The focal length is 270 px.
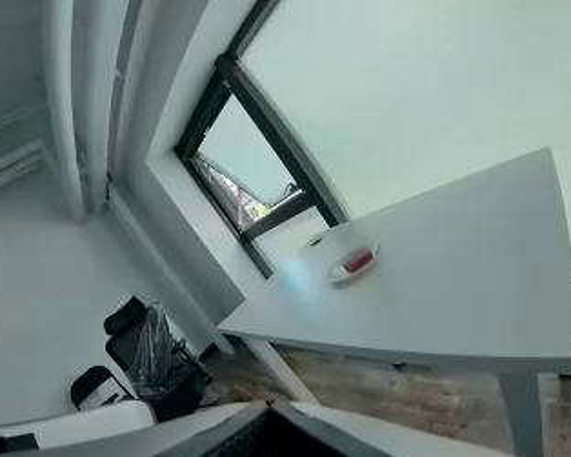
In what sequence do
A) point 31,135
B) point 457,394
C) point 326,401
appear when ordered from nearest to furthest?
point 457,394, point 326,401, point 31,135

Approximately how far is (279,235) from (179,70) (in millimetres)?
1211

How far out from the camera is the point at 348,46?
102.5cm

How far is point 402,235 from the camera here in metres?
0.627

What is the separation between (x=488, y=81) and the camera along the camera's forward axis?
2.588ft

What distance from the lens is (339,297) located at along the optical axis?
21.53 inches

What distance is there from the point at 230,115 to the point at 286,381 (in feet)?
5.083

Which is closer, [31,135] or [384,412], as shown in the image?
[384,412]

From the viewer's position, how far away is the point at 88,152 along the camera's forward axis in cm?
157.7

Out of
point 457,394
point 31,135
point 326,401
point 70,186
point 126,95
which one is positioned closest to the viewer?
point 457,394

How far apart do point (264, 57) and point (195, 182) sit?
1.094 meters

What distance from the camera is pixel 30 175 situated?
2.098 metres

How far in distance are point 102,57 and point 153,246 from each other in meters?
1.624

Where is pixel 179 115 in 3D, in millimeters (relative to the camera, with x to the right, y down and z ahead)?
(-661, -729, 1627)

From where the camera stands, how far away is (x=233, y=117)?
66.63 inches

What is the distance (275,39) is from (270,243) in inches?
52.77

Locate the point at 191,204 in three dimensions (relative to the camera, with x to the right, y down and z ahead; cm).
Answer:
(-69.5, -18.5, 198.1)

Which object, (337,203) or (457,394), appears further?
(337,203)

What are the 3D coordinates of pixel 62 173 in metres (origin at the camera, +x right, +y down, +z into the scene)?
(-1.528, -0.419, 1.564)

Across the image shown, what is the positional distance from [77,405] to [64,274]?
1.206 meters

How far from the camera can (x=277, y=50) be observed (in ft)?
3.991

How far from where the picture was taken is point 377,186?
50.79 inches

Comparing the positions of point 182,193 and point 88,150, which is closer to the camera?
point 88,150
